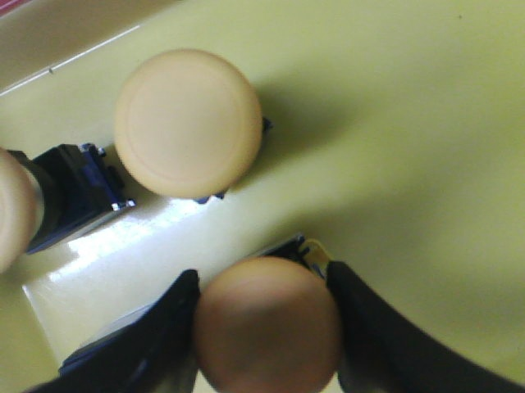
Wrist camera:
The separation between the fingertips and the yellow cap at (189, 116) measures 6 cm.
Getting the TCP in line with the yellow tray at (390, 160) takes 5 cm right and 2 cm up.
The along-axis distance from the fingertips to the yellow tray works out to 7 cm.
